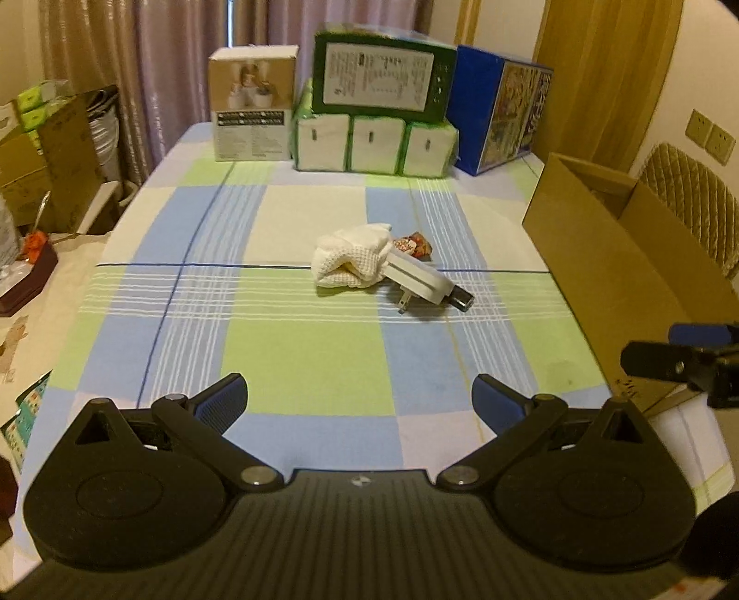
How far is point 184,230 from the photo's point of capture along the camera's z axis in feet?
1.302

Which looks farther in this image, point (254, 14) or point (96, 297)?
point (254, 14)

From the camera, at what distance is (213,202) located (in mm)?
441

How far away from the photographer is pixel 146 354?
274 millimetres

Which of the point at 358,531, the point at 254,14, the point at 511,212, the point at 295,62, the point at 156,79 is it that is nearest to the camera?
the point at 358,531

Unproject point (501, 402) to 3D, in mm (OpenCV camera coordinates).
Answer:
(48, 37, 105)

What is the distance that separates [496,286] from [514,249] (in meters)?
0.090

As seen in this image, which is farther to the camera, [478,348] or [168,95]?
[168,95]

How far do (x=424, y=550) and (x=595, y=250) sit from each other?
0.387 meters

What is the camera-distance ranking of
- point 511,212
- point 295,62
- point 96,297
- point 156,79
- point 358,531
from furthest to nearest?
point 156,79 → point 511,212 → point 295,62 → point 96,297 → point 358,531

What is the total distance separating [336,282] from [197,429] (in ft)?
0.903

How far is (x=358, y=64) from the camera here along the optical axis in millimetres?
400

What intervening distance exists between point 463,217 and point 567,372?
0.870 ft

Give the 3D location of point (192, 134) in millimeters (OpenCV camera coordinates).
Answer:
(-342, -323, 592)

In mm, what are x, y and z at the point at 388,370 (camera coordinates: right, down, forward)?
(25, 69, 297)

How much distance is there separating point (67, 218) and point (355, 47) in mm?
1017

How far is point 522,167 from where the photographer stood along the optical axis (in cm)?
64.0

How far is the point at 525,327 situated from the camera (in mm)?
348

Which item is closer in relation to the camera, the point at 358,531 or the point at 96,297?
the point at 358,531

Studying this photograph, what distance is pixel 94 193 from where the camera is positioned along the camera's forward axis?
97.8 cm

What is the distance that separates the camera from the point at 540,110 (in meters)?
0.610

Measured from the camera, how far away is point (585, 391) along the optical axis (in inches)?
11.50

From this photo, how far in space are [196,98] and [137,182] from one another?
520 millimetres
